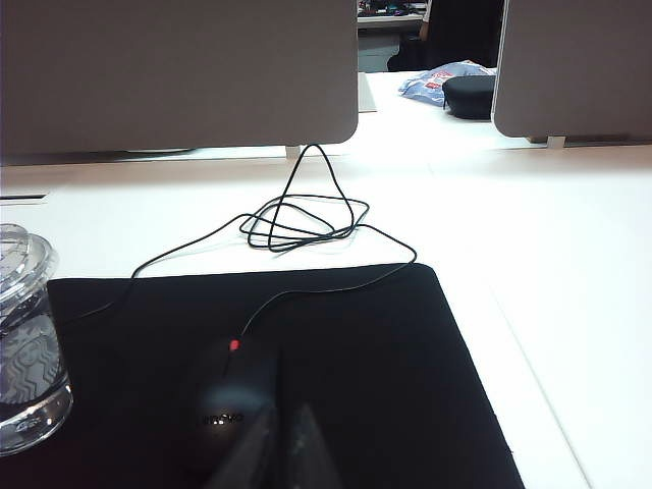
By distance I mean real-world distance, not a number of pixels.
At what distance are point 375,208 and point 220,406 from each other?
34.4 centimetres

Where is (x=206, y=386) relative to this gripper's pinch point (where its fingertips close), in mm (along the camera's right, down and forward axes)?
(-64, 46, 172)

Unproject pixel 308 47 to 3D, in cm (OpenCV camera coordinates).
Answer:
(-3.2, -26.8, 63.6)

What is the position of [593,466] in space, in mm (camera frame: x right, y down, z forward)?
(142, 121, 252)

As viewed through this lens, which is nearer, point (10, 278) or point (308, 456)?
point (308, 456)

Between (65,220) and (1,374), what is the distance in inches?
13.92

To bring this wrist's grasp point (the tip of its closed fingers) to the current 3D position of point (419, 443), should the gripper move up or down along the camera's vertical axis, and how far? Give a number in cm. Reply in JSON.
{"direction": "down", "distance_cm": 7.7}

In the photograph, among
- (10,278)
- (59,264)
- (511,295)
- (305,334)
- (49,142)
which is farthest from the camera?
(49,142)

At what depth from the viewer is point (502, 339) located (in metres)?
0.343

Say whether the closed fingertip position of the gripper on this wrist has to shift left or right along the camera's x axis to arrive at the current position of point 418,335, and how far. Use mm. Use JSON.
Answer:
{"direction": "right", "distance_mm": 73}

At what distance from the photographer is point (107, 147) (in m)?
0.712

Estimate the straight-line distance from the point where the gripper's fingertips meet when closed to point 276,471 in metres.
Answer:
0.180

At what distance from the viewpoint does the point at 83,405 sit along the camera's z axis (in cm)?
29.5

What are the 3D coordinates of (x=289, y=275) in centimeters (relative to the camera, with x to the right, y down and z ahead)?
(-3.8, 3.0, 42.2)

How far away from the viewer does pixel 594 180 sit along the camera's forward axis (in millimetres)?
598

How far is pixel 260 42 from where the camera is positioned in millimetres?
633

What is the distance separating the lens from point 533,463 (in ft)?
0.838

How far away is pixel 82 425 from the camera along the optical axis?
282 mm

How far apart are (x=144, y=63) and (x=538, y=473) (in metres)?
0.660

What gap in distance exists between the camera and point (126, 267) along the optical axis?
0.452 m

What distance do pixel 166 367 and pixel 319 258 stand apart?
0.596 feet

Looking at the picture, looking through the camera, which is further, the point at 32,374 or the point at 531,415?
the point at 531,415

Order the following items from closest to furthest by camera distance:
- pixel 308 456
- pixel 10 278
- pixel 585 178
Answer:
pixel 308 456 → pixel 10 278 → pixel 585 178

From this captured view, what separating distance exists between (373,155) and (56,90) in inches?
18.50

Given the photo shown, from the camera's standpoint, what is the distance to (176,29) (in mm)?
625

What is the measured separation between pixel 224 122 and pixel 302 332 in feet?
1.447

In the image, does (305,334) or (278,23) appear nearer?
(305,334)
